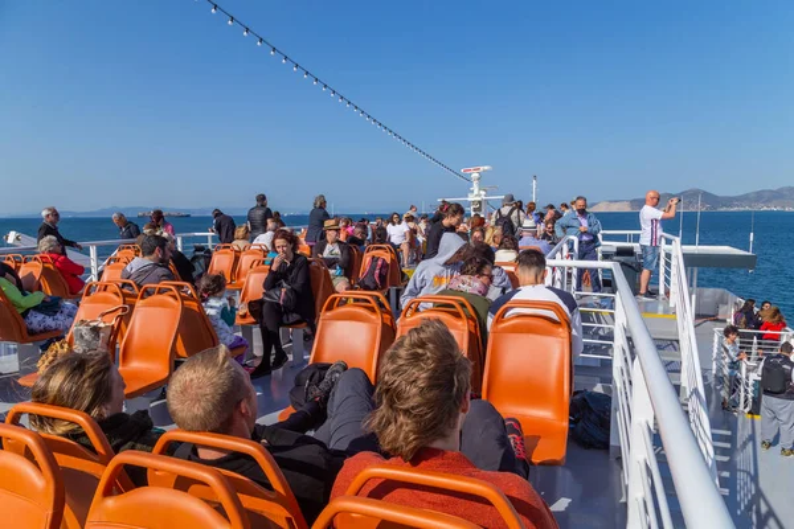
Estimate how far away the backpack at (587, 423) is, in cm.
319.3
